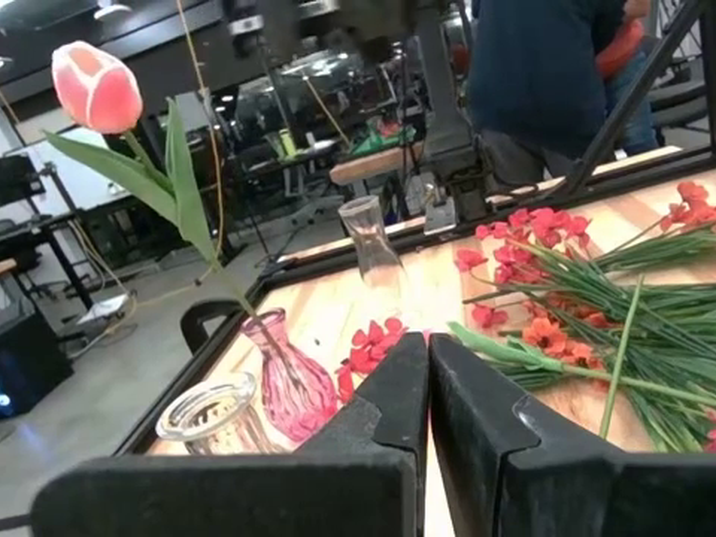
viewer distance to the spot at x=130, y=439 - 48.4 centimetres
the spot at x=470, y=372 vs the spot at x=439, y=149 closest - The spot at x=470, y=372
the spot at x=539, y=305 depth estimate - 43.0 centimetres
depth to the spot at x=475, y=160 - 70.2 centimetres
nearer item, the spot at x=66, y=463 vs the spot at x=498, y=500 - The spot at x=498, y=500
